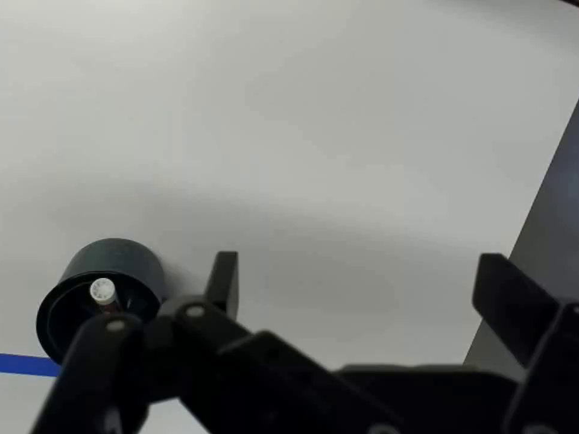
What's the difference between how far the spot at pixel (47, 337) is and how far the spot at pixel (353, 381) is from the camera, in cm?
28.1

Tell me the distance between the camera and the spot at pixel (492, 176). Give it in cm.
51.6

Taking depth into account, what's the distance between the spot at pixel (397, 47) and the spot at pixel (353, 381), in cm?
41.6

